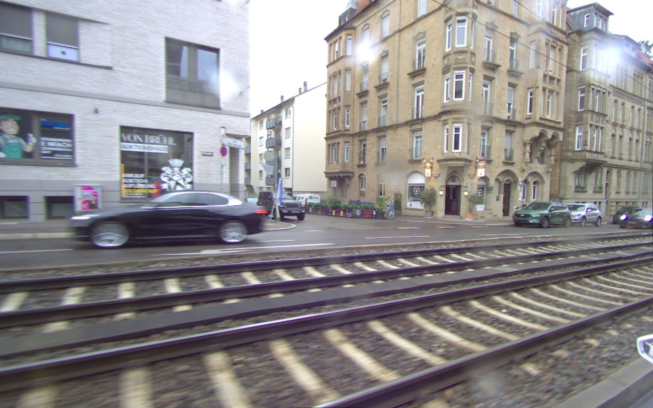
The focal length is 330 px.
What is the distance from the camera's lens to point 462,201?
24.4 meters

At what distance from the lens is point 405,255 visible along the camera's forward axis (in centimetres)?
861

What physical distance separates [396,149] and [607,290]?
2312 centimetres

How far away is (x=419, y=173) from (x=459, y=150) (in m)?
3.95

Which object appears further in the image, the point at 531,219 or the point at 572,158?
the point at 572,158

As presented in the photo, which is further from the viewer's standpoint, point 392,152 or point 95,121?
point 392,152

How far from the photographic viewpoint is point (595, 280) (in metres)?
6.89

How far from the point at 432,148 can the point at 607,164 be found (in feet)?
82.8

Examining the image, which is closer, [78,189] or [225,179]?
[78,189]

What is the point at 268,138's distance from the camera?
5030 cm

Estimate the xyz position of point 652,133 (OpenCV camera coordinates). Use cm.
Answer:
(4038, -882, 4183)

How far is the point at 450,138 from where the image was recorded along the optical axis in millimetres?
23408

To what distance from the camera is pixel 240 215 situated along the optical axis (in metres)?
9.65

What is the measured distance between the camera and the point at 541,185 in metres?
29.6

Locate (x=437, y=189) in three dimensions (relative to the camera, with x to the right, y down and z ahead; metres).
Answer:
(8.00, -1.23, 24.77)

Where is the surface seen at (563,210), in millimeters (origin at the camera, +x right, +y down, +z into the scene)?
(15638, 281, 22348)

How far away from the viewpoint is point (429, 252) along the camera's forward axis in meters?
9.05

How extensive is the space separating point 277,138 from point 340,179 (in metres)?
17.7

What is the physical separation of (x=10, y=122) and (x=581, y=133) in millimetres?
39643

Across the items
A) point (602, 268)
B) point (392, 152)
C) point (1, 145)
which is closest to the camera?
point (602, 268)

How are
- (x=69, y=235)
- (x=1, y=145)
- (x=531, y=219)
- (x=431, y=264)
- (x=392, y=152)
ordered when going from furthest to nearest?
1. (x=392, y=152)
2. (x=531, y=219)
3. (x=1, y=145)
4. (x=69, y=235)
5. (x=431, y=264)

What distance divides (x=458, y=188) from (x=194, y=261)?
2188 centimetres

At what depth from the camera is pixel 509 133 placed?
26.8 metres
